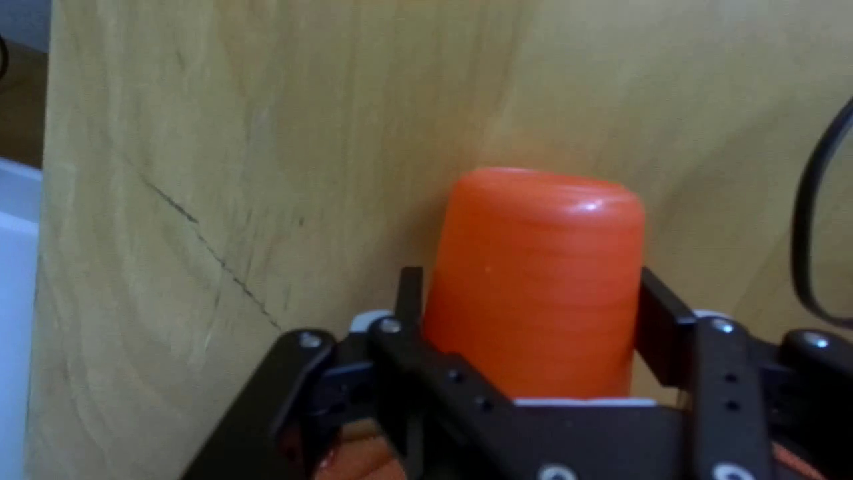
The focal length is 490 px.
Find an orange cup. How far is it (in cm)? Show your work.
Position in the image: (531, 304)
Opposite edges: (433, 275), (637, 295)
Apparent span = sqrt((637 - 433)**2 + (295 - 275)**2) = 205 px
Physical span ~ 6.0 cm
Distance = focal length * physical span / apparent span = 490 * 6.0 / 205 = 14.3 cm
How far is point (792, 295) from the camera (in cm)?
20.0
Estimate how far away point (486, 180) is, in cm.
14.4
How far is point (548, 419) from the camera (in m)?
0.090
